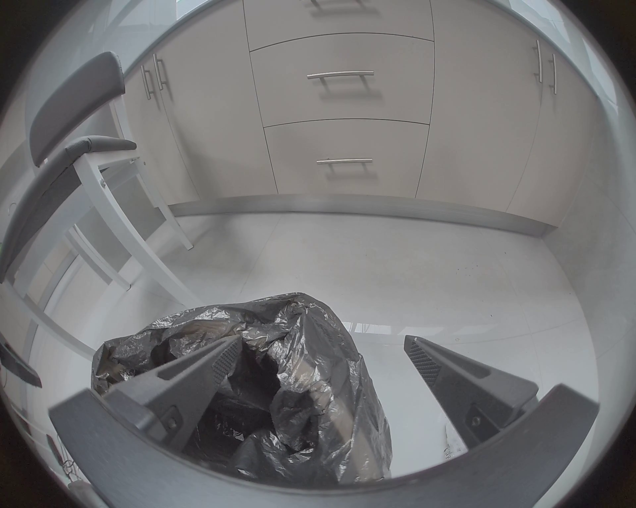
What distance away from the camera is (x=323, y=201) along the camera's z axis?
0.62 meters

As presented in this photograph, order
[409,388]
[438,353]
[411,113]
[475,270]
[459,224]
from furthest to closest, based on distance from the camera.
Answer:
[459,224] > [475,270] > [411,113] > [409,388] > [438,353]

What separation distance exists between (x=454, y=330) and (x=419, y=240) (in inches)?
11.89

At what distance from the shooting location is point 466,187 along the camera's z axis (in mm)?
408

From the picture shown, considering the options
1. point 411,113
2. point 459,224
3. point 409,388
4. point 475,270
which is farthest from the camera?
point 459,224

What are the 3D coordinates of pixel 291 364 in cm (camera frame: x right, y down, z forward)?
(-1.4, 5.9, 8.2)

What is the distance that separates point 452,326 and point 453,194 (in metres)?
0.39

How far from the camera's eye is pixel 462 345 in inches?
10.86

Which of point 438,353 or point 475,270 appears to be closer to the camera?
point 438,353

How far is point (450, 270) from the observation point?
0.41 metres

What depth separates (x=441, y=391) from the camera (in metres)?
0.05

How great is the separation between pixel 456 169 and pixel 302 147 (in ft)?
1.49

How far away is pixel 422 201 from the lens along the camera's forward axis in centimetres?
52.2

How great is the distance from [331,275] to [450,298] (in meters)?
0.32

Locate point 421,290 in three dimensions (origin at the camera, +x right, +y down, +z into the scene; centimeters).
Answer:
(26.0, 9.1, 38.6)

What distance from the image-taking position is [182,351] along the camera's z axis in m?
0.09

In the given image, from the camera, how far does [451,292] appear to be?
14.50 inches

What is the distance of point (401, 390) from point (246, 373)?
303 mm

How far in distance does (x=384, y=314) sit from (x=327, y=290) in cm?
14.6

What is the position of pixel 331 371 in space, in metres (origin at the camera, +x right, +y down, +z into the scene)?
(0.007, 0.062, 0.079)

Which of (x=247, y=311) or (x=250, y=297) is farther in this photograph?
(x=250, y=297)

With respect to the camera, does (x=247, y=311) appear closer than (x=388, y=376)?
Yes

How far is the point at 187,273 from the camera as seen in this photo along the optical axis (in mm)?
498
